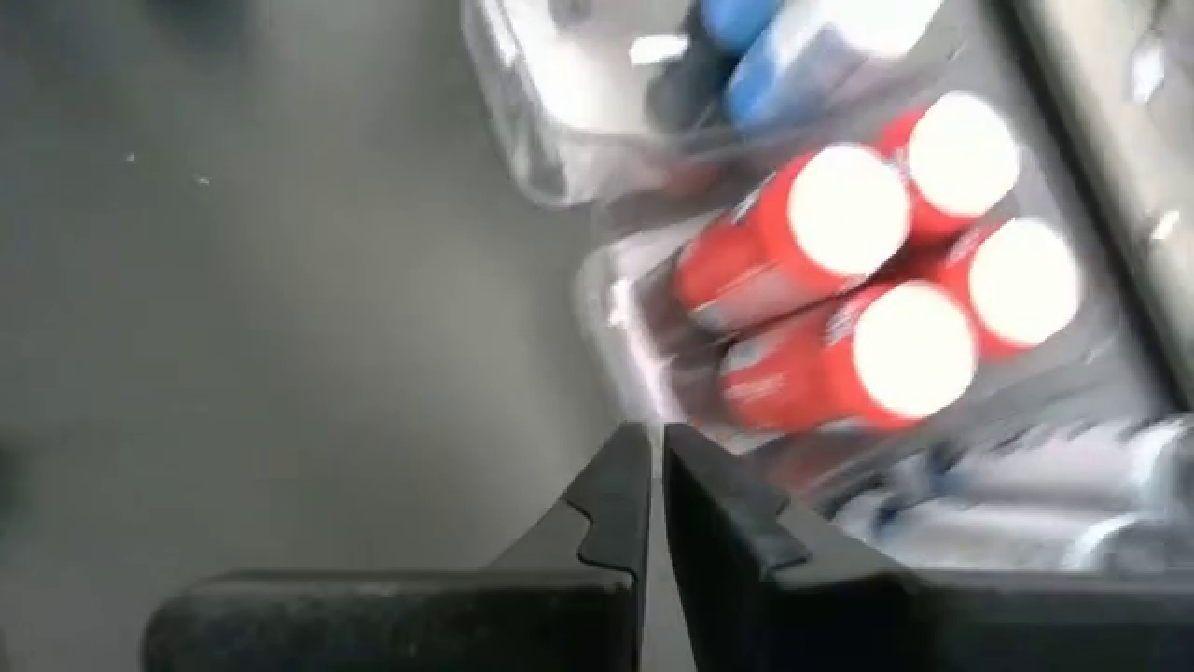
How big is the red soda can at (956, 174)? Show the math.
True span ≈ 5.6 cm
Endpoints: (923, 109), (977, 216)
Apparent span = √((977 − 923)² + (216 − 109)²) = 120 px
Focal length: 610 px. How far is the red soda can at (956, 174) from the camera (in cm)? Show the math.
Depth = focal length × true span / apparent span = 610 × 5.6 / 120 = 28.5 cm
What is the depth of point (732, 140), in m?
0.404
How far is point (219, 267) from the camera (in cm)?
31.5
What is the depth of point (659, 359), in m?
0.364
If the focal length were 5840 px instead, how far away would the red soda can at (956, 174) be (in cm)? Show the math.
Depth = focal length × true span / apparent span = 5840 × 5.6 / 120 = 272.5 cm
